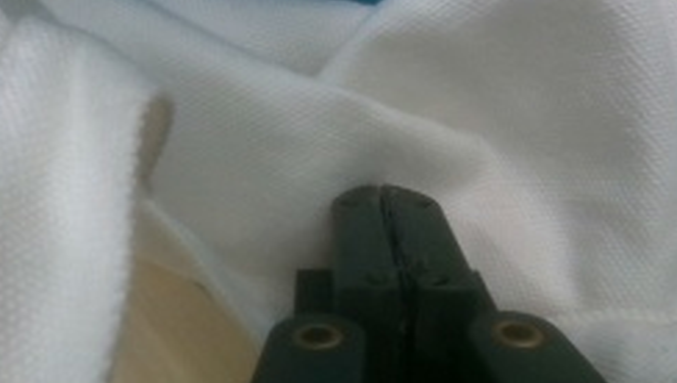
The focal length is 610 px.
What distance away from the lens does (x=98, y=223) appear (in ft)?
0.31

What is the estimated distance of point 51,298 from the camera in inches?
3.53

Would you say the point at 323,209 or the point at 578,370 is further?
the point at 323,209

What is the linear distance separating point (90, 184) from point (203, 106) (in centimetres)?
2.8

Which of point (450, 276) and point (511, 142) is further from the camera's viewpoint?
point (511, 142)

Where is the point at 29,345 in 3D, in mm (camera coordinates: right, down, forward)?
(-45, 22, 86)

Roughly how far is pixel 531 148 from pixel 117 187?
8.1 centimetres

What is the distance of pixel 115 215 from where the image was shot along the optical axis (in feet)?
0.31

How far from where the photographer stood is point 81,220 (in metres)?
0.10

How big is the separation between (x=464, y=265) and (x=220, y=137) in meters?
0.06

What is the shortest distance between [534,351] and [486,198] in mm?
56

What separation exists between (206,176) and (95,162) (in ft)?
0.07

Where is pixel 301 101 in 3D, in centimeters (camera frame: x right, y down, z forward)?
(-0.7, -1.6, 11.0)

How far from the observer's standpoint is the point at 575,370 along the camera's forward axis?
0.213 ft

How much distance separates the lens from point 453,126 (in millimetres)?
126

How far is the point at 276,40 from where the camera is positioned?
139 millimetres

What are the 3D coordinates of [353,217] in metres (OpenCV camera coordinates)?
(0.002, 0.004, 0.093)

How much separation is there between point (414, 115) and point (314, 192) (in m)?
0.03

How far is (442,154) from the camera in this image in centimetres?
11.8

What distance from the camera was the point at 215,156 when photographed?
0.379 feet

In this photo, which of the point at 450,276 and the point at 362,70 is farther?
the point at 362,70
